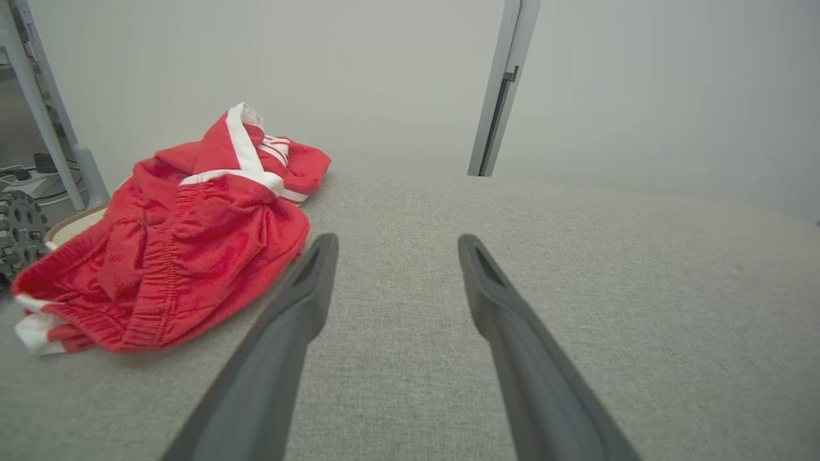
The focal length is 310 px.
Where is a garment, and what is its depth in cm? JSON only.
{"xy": [195, 241], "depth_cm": 19.2}
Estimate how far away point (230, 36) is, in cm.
62.0
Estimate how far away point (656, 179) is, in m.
0.792
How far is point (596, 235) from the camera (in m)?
0.346
